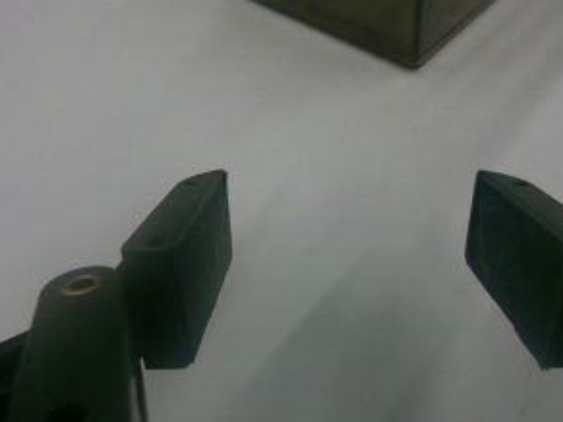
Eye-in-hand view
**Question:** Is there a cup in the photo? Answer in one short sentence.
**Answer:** No, there is no cup in the photo.

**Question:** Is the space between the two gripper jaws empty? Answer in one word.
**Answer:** Yes

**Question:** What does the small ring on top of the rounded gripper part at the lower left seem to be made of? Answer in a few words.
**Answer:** Brass-coloured metal

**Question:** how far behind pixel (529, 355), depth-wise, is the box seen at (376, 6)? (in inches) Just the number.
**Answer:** 2.3

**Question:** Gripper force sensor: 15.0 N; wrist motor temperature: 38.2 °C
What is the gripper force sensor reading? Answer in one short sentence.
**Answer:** The gripper force sensor reads 15.0 N.

